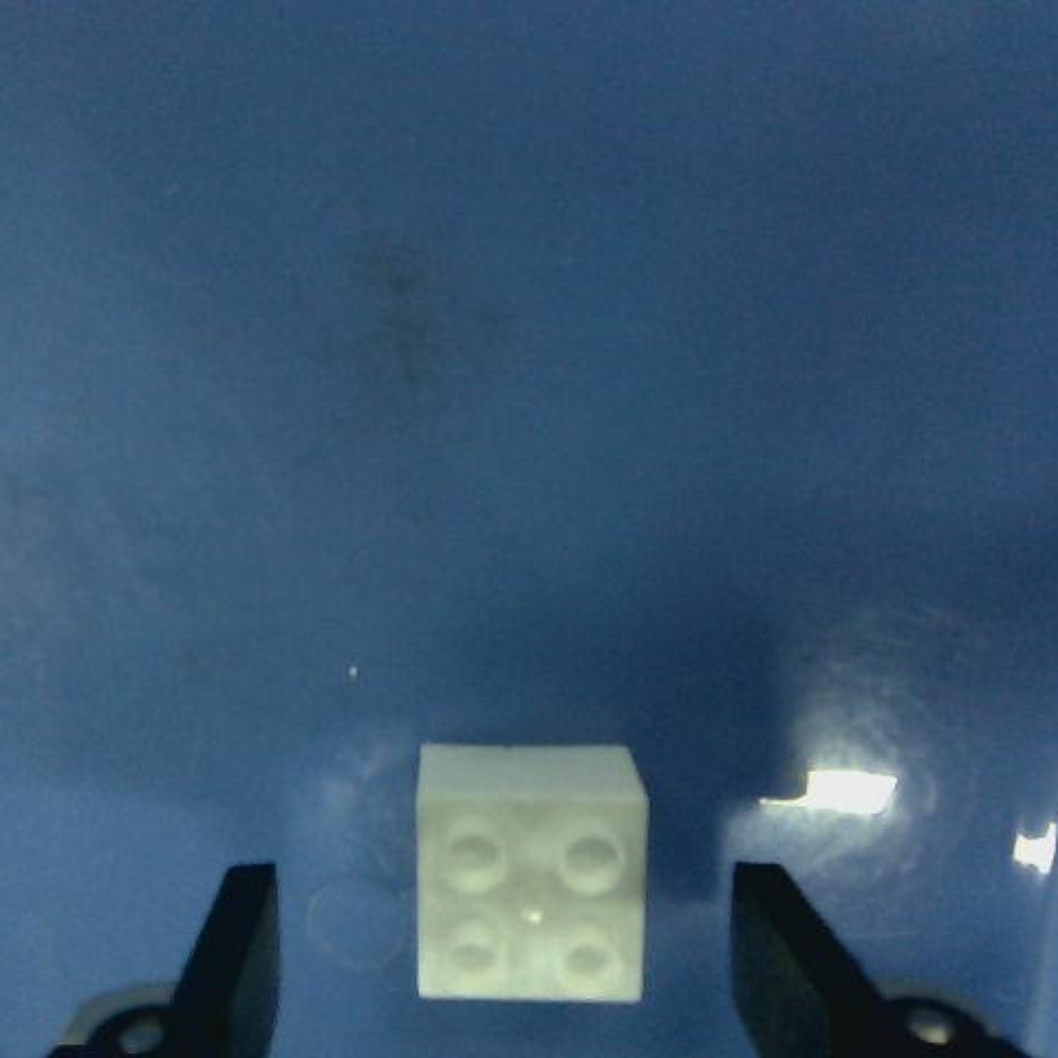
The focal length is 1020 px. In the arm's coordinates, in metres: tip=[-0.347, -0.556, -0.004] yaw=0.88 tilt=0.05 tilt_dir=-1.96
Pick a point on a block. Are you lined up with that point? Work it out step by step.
Block: at (532, 832)
Going straight down, the gripper lands at: (512, 899)
Gap right in the picture ≈ 0.003 m
Gap up in the picture ≈ 0.015 m
Picture right, in the arm's axes = (cos(yaw), sin(yaw)) = (cos(0.88), sin(0.88)) = (0.637, 0.771)
Picture up, in the arm's axes = (-sin(yaw), cos(yaw)) = (-0.771, 0.637)
Move = gap right × picture right + gap up × picture up = 0.003 × (0.637, 0.771) + 0.015 × (-0.771, 0.637) = (-0.010, 0.012) m
Target = tip + move = (-0.347, -0.556) + (-0.010, 0.012) = (-0.357, -0.544) m
Length of the move = √((-0.010)² + 0.012²) = 0.016 m
Lined up (within 0.02 m)? 0.016 < 0.02, so yes
